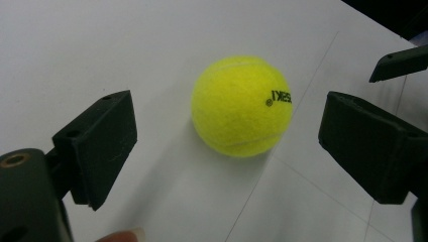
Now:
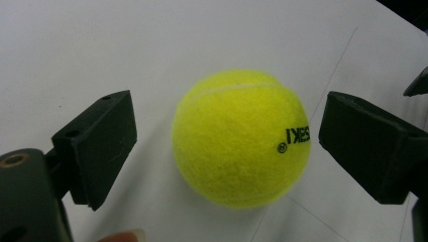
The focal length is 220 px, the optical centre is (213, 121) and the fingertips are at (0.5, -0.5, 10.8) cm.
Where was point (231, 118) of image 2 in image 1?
[233, 83]
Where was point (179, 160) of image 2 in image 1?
[197, 117]
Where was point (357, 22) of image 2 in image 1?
[339, 27]
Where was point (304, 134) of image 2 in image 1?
[285, 97]
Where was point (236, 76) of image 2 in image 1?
[237, 58]
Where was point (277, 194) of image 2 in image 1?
[268, 139]
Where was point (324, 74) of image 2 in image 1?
[310, 67]
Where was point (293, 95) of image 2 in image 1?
[277, 71]
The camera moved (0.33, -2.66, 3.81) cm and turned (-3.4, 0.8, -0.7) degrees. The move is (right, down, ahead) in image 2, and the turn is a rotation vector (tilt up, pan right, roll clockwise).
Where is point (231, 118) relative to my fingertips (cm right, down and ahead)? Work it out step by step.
Same point in image 1: (233, 83)
Lens distortion: small
Corrected for the turn = (233, 83) rotated by (3.4, -0.8, 0.7) degrees = (231, 70)
Disparity in y = 70 - 118 = -48 px
Pixels from centre = 70 - 121 = -51 px
Depth = (focal length * move down - pixels from centre * move ahead) / disparity = (220 * (-2.66) - (-51) * 3.81) / (-48) = (-585.2 - (-194.31)) / (-48) = -390.89 / (-48) = 8.1 cm
Right of the camera = (x - centre x) * depth / focal length = (231 - 213) * 8.1 / 220 = 0.7 cm
Down from the camera = (y - centre y) * depth / focal length = (118 - 121) * 8.1 / 220 = -0.1 cm
From the fingertips = (right, down, depth) - fingertips = (0.7, -0.1, 8.1) - (0.5, -0.5, 10.8) = (0.2, 0.4, -2.7) cm
Between the fingers? maybe
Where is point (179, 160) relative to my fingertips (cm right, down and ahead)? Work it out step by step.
Same point in image 1: (197, 117)
Lens distortion: small
Corrected for the turn = (197, 117) rotated by (3.4, -0.8, 0.7) degrees = (194, 104)
Disparity in y = 104 - 160 = -56 px
Pixels from centre = 104 - 121 = -17 px
Depth = (focal length * move down - pixels from centre * move ahead) / disparity = (220 * (-2.66) - (-17) * 3.81) / (-56) = (-585.2 - (-64.77)) / (-56) = -520.43 / (-56) = 9.3 cm
Right of the camera = (x - centre x) * depth / focal length = (179 - 213) * 9.3 / 220 = -1.4 cm
Down from the camera = (y - centre y) * depth / focal length = (160 - 121) * 9.3 / 220 = 1.6 cm
From the fingertips = (right, down, depth) - fingertips = (-1.4, 1.6, 9.3) - (0.5, -0.5, 10.8) = (-1.9, 2.1, -1.5) cm
Between the fingers? maybe
